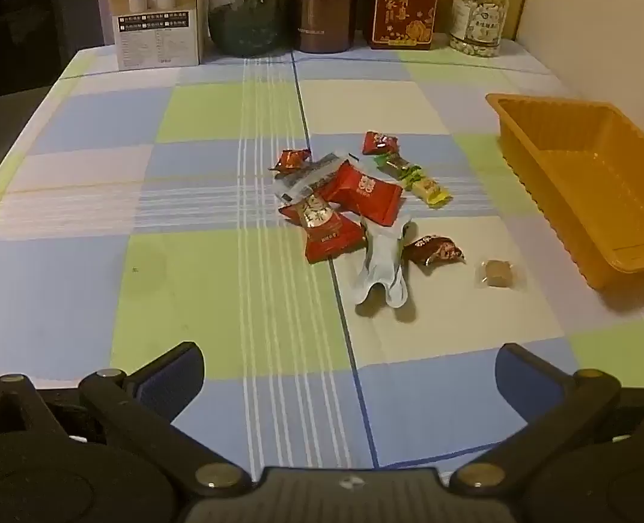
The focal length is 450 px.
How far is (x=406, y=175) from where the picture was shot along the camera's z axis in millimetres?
435

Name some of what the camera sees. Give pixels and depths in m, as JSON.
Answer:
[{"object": "red packet", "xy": [367, 193], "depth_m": 0.395}, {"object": "long pale wrapper", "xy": [381, 266], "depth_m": 0.339}, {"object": "worktop", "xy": [243, 278], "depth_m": 0.356}]

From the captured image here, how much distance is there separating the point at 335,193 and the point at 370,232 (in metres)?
0.05

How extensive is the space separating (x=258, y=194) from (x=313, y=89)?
0.23 m

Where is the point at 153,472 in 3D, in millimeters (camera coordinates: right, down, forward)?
(-27, 33, 62)

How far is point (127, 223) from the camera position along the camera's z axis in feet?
1.28

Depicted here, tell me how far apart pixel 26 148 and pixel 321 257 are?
1.347ft

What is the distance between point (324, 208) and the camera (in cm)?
37.1

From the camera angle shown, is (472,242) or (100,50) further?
(100,50)

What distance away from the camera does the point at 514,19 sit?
74.3cm

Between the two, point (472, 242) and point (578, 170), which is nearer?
point (472, 242)

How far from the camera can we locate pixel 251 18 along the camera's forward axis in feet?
1.95

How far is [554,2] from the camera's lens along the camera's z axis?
62.5cm

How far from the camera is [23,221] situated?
38.2 cm

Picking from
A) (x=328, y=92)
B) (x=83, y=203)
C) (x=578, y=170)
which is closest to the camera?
(x=83, y=203)

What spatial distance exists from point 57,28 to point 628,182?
3.281ft

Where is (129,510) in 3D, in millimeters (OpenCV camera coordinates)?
(-28, 35, 52)

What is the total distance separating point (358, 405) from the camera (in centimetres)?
28.8
